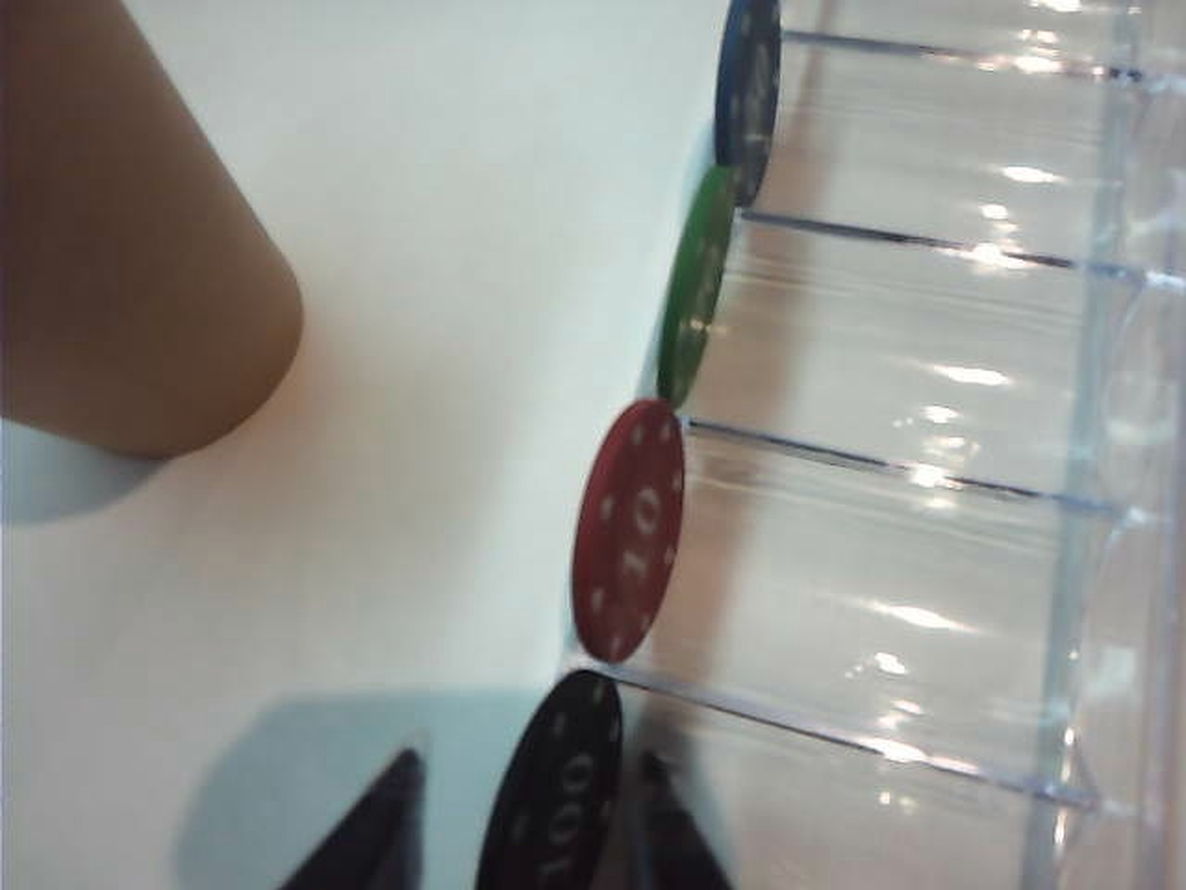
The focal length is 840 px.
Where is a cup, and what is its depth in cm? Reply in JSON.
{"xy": [130, 277], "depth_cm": 11.8}
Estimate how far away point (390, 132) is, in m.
0.180
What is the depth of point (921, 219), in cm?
15.7
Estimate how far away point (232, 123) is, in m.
0.185
